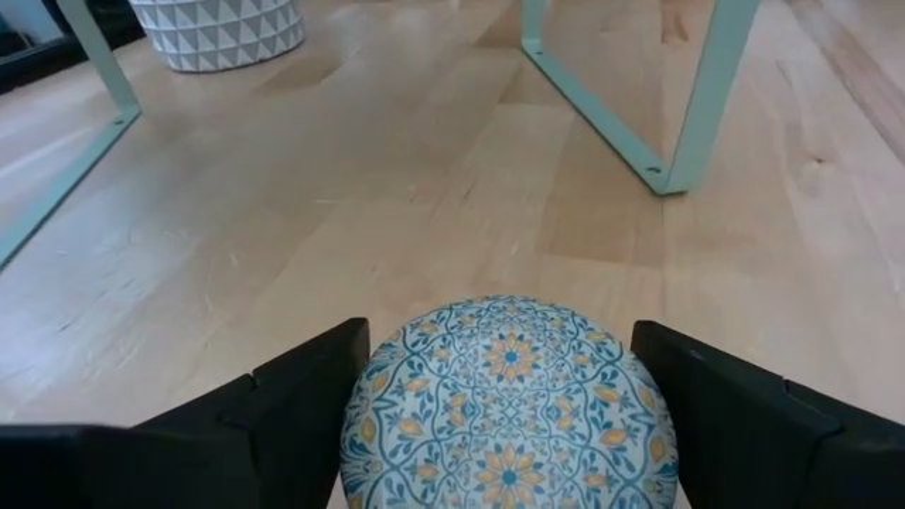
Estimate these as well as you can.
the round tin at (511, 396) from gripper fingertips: 3.5cm
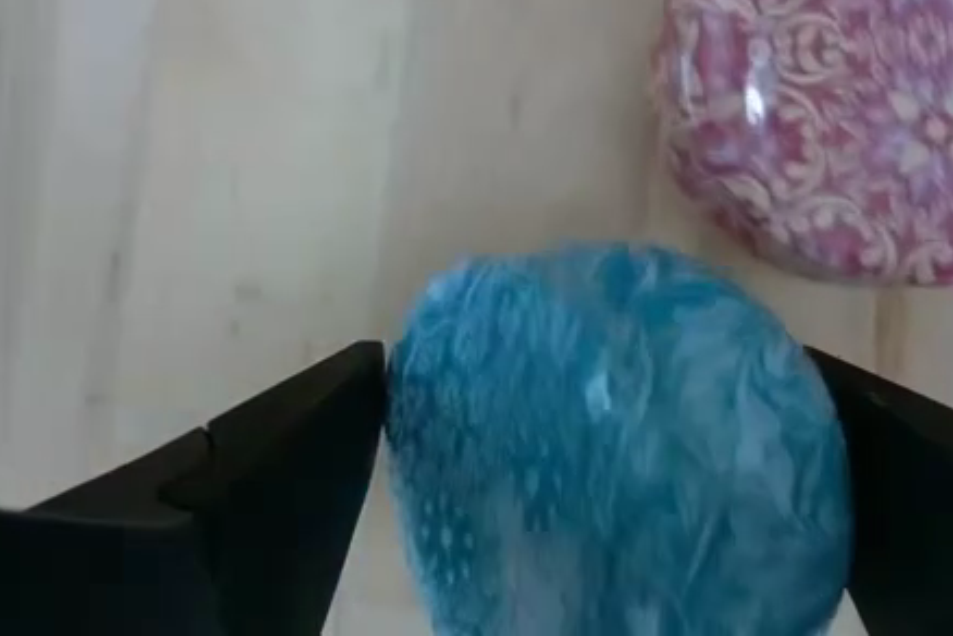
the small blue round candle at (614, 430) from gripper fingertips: 3.1cm
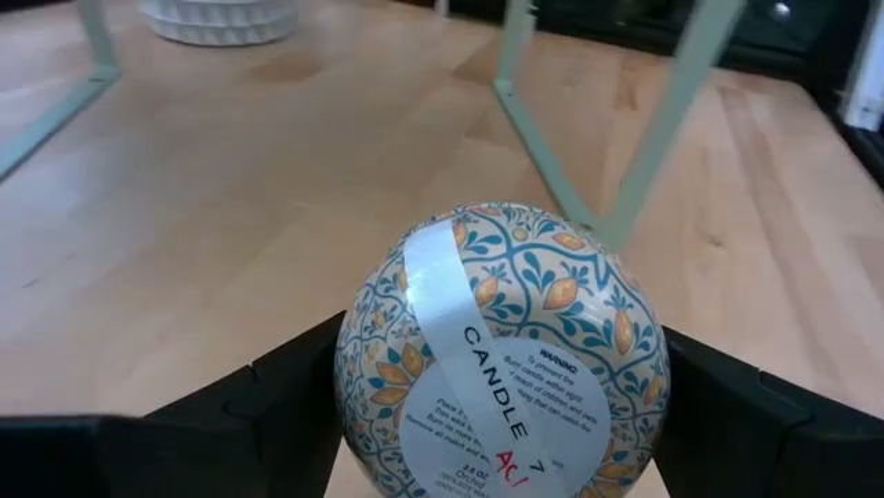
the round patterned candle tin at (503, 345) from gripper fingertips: 3.9cm
